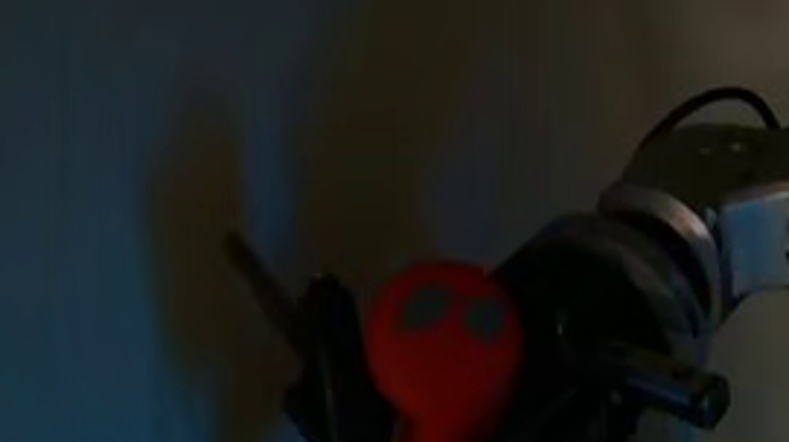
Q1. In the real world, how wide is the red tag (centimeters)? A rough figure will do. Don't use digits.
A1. Four centimetres

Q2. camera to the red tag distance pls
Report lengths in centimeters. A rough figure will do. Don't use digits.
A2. Twenty-seven centimetres

